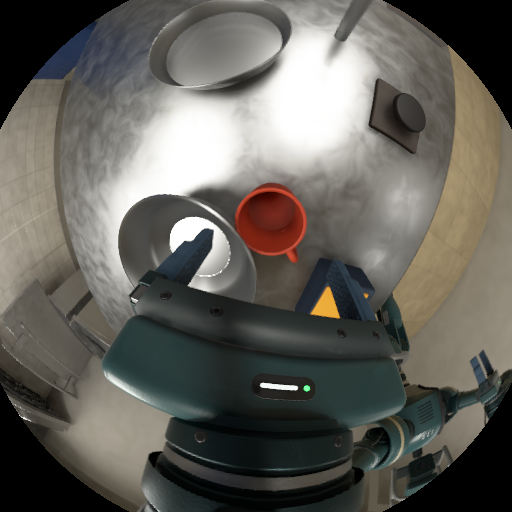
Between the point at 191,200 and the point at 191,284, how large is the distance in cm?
23.0

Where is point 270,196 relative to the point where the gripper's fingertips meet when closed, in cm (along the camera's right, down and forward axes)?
(0.8, -9.4, 11.6)

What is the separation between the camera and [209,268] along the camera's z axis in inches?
13.92

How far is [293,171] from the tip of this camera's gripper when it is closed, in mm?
169

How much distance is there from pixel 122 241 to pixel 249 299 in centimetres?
24.5

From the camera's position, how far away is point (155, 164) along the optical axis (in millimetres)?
256

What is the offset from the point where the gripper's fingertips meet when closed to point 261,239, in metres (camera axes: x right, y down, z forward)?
(-0.007, -0.023, 0.108)

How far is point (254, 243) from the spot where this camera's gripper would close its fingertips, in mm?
91

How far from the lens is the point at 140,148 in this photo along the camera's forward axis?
0.780ft

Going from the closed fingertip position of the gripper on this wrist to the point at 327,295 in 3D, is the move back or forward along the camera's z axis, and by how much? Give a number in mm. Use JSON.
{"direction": "forward", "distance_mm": 105}

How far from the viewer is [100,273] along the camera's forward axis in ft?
1.446

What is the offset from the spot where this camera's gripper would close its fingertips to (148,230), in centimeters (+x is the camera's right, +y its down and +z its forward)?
(-22.5, -4.7, 13.5)

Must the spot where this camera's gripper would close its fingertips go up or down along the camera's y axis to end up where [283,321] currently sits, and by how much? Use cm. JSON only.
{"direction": "down", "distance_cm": 2.7}

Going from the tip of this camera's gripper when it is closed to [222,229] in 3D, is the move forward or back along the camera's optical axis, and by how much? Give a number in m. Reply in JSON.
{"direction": "forward", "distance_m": 0.149}

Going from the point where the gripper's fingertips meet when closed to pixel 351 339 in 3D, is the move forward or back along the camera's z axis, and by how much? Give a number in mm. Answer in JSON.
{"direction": "back", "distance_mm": 95}

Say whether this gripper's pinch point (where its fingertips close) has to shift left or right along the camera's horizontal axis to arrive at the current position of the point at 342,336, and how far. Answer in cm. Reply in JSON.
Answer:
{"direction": "right", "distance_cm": 1.9}

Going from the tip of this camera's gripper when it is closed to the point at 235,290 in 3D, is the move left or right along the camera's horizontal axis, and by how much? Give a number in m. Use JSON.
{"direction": "left", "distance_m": 0.056}

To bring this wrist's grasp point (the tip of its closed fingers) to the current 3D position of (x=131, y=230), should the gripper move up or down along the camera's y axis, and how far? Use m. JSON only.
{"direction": "up", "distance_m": 0.043}

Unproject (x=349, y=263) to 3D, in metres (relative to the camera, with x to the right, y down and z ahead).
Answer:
(0.193, 0.015, 0.319)
